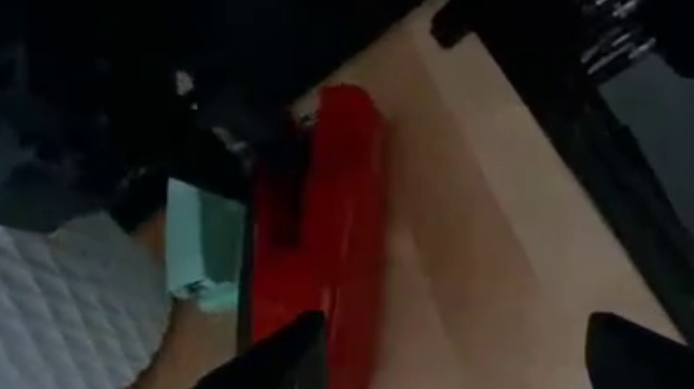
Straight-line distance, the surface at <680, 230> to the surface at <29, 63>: 0.214 meters.
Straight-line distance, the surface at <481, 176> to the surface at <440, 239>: 0.035 meters.
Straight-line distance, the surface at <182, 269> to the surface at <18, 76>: 0.154 meters.
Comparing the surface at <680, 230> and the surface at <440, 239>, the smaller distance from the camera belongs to the surface at <680, 230>.
